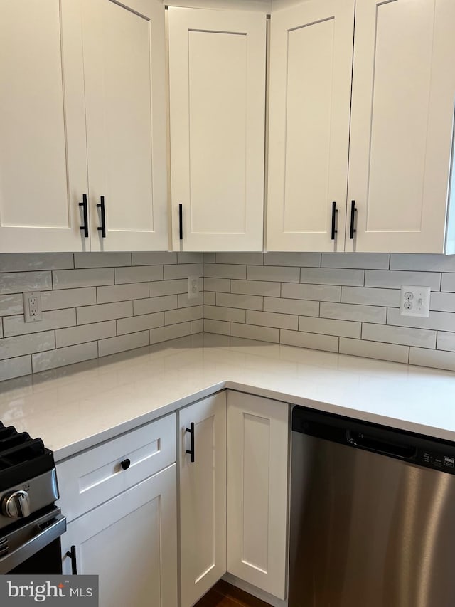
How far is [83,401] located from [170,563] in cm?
61

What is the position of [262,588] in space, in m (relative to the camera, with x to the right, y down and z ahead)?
(0.13, 1.07, 1.63)

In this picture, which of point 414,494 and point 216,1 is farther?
point 216,1

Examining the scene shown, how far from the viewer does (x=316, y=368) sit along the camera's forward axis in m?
1.74

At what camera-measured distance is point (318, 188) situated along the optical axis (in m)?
1.63

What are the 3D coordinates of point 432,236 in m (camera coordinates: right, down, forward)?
(0.68, -0.22, 1.43)

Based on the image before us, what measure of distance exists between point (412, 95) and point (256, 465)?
1.37 meters

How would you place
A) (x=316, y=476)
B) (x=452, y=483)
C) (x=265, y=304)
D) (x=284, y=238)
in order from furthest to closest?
1. (x=265, y=304)
2. (x=284, y=238)
3. (x=316, y=476)
4. (x=452, y=483)

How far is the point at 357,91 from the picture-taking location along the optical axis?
151 centimetres

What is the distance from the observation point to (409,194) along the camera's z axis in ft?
4.80

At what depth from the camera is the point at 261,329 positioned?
2.21 meters

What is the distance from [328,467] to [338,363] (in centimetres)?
52

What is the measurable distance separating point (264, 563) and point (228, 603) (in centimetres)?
32

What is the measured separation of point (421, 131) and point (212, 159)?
756 mm

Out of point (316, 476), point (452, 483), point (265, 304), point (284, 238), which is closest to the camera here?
point (452, 483)

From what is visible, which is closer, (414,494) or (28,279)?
(414,494)

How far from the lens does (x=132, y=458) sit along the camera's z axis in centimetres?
127

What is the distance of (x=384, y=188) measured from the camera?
1.50 metres

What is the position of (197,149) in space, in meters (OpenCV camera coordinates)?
(-0.12, -0.61, 1.72)

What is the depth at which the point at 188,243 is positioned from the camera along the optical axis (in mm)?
1762

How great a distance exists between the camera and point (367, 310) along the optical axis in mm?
1875

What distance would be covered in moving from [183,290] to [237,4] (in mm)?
1266

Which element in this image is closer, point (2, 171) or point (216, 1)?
point (2, 171)
